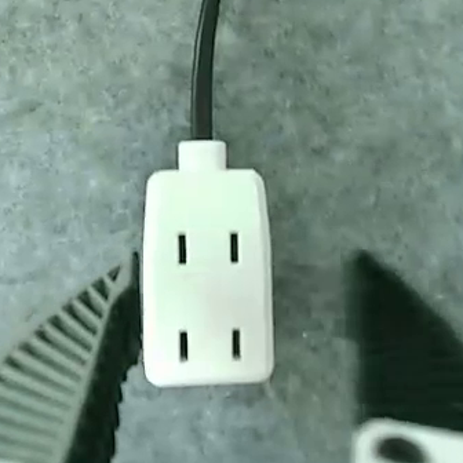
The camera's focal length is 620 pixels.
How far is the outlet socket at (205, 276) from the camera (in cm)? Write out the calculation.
True size: about 5.5 cm
Endpoints: (202, 140), (209, 383)
Apparent size = sqrt((209 - 202)^2 + (383 - 140)^2) = 243 px
Depth = focal length * true size / apparent size = 620 * 5.5 / 243 = 14.0 cm
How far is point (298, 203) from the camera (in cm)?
16.1
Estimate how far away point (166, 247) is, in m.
0.140
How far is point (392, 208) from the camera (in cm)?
16.2
